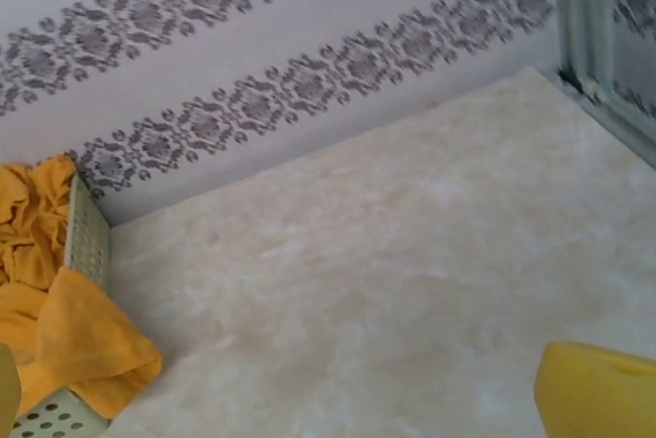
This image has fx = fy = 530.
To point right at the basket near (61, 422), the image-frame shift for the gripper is down.
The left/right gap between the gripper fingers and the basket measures 15 centimetres left.
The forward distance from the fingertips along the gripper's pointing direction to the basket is 19 centimetres.
